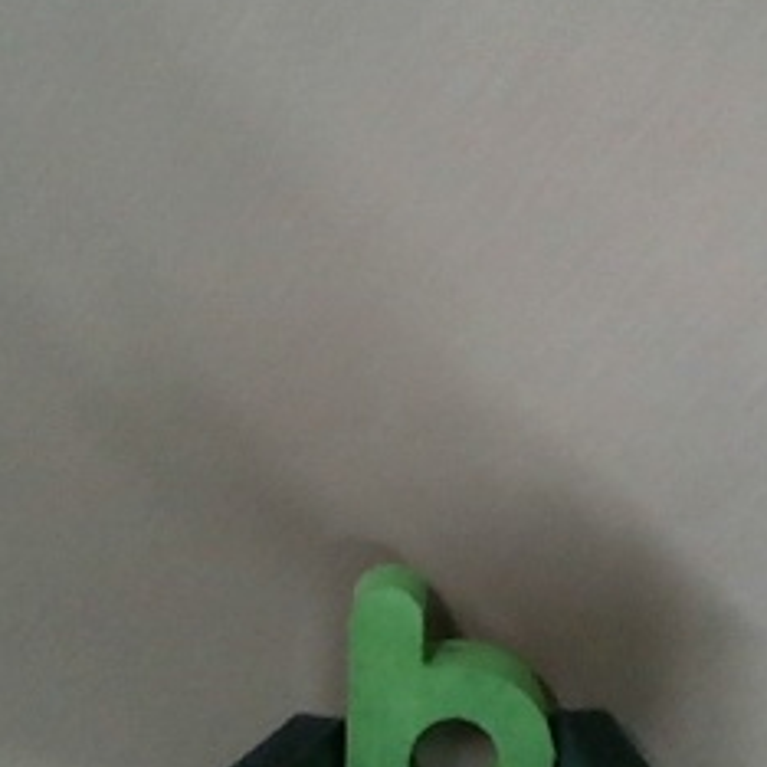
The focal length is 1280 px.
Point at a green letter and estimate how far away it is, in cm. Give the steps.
Position in the image: (411, 686)
Edges: (347, 711), (544, 715)
Size in the image = sqrt((544 - 347)^2 + (715 - 711)^2) = 197 px
Real size: about 2.1 cm
Depth = focal length * real size / size in the image = 1280 * 2.1 / 197 = 13.6 cm
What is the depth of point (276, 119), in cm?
14.7
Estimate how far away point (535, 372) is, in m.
0.151
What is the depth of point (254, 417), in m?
0.150
